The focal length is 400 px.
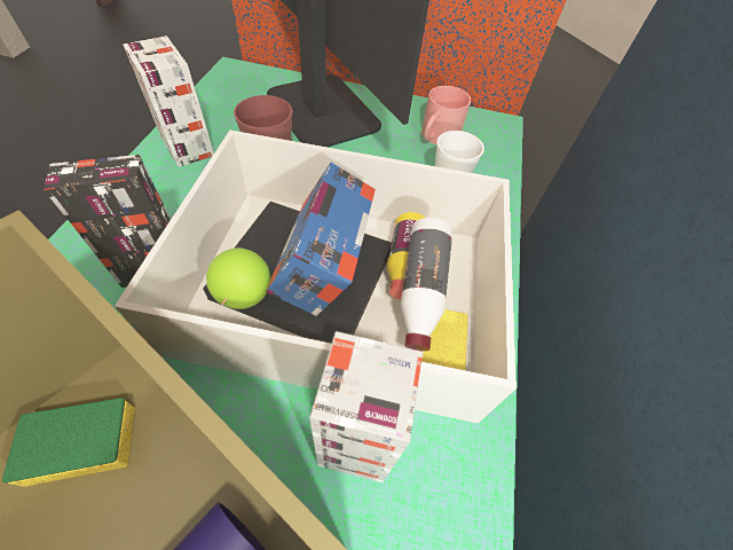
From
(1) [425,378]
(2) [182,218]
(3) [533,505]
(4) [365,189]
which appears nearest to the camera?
(1) [425,378]

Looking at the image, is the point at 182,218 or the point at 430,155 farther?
the point at 430,155

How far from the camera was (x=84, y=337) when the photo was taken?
441 mm

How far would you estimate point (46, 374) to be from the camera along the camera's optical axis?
429mm

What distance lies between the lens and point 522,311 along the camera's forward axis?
953 millimetres

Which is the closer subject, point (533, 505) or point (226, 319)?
point (226, 319)

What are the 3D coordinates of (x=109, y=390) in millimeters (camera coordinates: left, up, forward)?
(299, -134, 461)

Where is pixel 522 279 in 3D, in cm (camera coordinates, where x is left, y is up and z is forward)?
(-40.0, -1.0, 101.3)

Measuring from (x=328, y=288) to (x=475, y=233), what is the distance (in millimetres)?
299

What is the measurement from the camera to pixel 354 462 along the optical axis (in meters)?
0.371

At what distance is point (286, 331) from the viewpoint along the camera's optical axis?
520 millimetres

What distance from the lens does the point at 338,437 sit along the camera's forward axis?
0.306m

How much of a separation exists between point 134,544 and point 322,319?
0.289 meters

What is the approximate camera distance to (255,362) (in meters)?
0.447

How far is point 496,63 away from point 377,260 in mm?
620

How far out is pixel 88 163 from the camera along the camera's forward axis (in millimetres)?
421

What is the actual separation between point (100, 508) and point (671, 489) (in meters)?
0.563
